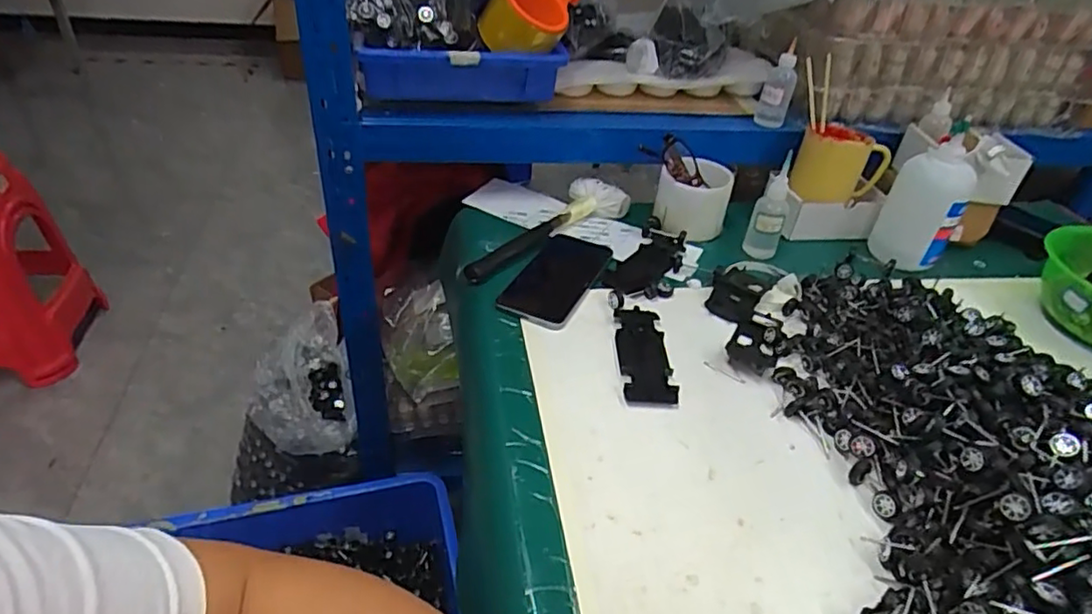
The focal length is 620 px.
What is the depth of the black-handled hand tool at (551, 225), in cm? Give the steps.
Opposite edges: (462, 269), (625, 213)
True span across the view ≈ 20.2 cm
Span in the image = √((625 − 462)² + (269 − 213)²) = 172 px
Depth = focal length × true span / span in the image = 620 × 20.2 / 172 = 72.8 cm
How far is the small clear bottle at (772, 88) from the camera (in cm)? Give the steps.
Opposite edges: (795, 36), (765, 127)
True span across the view ≈ 12.3 cm
Span in the image = √((795 − 765)² + (127 − 36)²) = 96 px
Depth = focal length × true span / span in the image = 620 × 12.3 / 96 = 79.4 cm
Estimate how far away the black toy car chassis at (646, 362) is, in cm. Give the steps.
Opposite edges: (636, 306), (653, 406)
True span across the view ≈ 9.6 cm
Span in the image = √((653 − 636)² + (406 − 306)²) = 101 px
Depth = focal length × true span / span in the image = 620 × 9.6 / 101 = 58.9 cm
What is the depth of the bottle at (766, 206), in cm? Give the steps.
Opposite edges: (791, 150), (756, 259)
True span across the view ≈ 13.5 cm
Span in the image = √((791 − 756)² + (259 − 150)²) = 114 px
Depth = focal length × true span / span in the image = 620 × 13.5 / 114 = 73.4 cm
